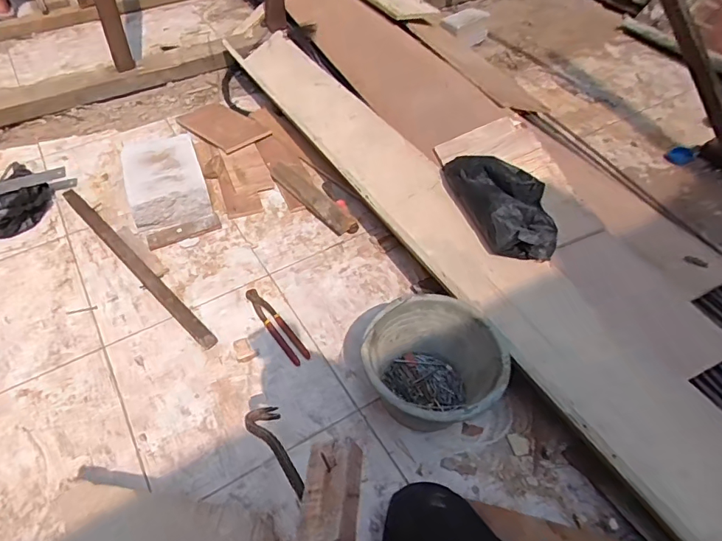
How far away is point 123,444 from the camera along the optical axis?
85.2 cm

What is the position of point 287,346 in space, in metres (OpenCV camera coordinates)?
(-0.156, 0.162, 1.001)

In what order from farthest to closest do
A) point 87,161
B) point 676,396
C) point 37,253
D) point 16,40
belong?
point 16,40, point 87,161, point 37,253, point 676,396

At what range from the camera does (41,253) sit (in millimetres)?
1144

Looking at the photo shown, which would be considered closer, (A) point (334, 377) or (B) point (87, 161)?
(A) point (334, 377)

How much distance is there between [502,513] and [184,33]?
2028 mm

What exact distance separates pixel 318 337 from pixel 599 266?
2.038 feet

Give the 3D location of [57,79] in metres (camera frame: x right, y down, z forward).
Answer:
(-1.036, -0.652, 1.540)

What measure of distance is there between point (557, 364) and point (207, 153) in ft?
3.578

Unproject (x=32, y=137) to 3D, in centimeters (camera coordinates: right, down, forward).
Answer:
(-107.6, -43.6, 146.9)

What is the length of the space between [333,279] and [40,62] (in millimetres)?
1594

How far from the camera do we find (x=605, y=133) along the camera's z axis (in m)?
1.565

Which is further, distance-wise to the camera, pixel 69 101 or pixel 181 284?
pixel 69 101

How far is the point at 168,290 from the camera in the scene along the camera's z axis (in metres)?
1.081

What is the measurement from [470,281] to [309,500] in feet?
2.259

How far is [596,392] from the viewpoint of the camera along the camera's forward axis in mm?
908

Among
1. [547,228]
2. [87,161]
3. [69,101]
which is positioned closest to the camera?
[547,228]

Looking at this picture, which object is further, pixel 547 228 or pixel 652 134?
pixel 652 134

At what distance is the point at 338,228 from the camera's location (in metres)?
1.212

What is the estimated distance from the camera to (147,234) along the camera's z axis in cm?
118.1

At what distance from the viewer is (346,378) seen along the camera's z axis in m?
0.972

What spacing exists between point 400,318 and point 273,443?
1.171 ft

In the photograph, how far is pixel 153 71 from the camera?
1.620 metres
